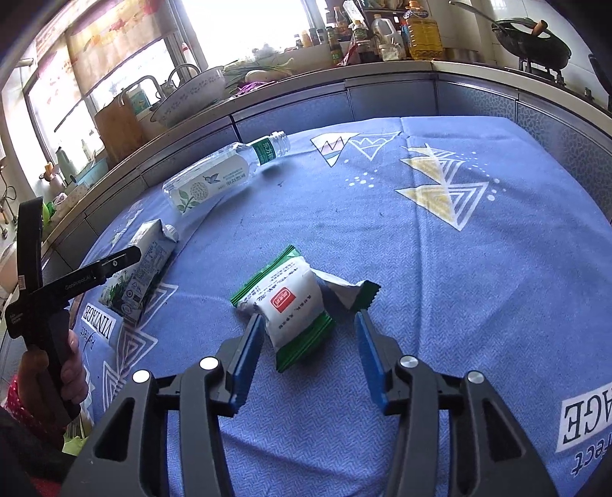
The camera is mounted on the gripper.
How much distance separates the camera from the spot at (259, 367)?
14.2 cm

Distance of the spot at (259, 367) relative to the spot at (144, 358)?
13.2 cm

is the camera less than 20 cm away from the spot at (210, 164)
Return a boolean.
false

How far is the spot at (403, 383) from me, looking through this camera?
6.8 cm

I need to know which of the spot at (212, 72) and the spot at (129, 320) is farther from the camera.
the spot at (212, 72)

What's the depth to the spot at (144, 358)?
17.3 cm

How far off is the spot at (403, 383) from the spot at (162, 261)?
28.0 cm

